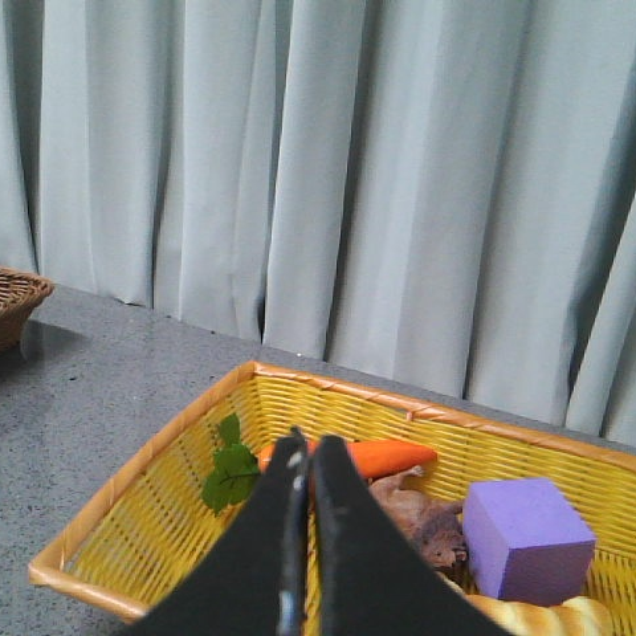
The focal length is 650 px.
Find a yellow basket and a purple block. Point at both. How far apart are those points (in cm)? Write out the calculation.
Yellow basket: pixel (133, 504), depth ≈ 40.3 cm
Purple block: pixel (528, 535), depth ≈ 40.0 cm
Gap across the image ≈ 24.3 cm
Depth gap = 40.3 − 40.0 = 0.3 cm
Distance = √(gap across the image² + depth gap²) = √(24.3² + 0.3²) = 24.3 cm
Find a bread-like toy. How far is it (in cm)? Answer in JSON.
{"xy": [543, 618], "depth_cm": 36.5}
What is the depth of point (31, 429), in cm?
55.2
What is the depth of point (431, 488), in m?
0.519
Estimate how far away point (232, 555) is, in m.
0.076
